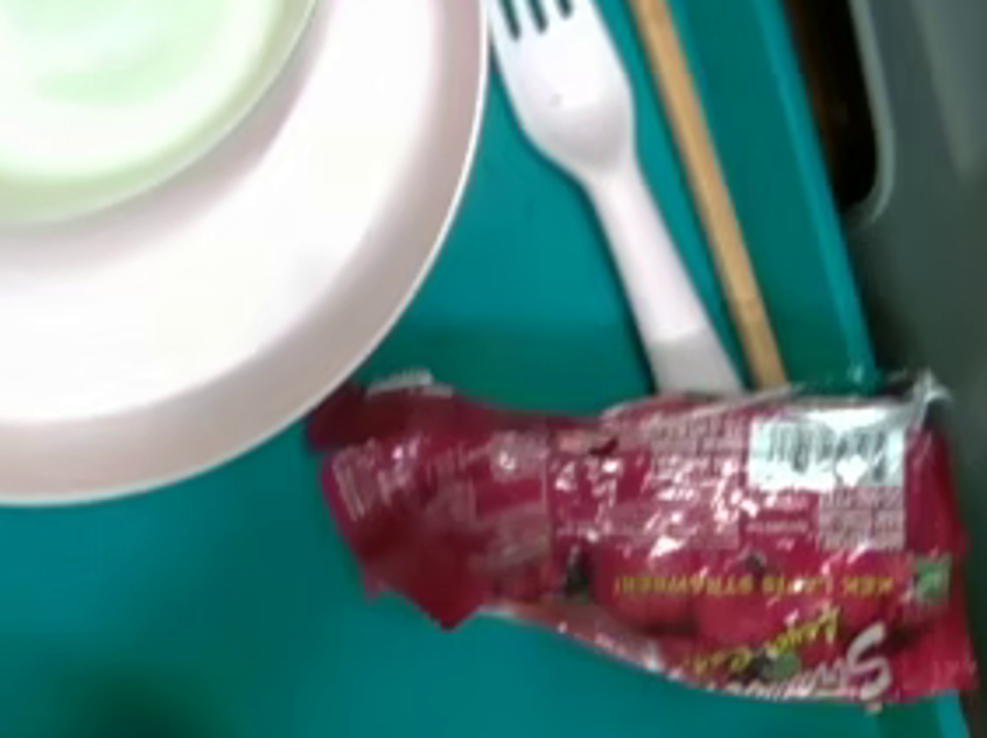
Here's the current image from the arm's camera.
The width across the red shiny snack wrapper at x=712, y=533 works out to 5.4 cm.
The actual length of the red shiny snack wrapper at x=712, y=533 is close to 12.7 cm.
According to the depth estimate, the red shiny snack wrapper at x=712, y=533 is 22.8 cm from the camera.
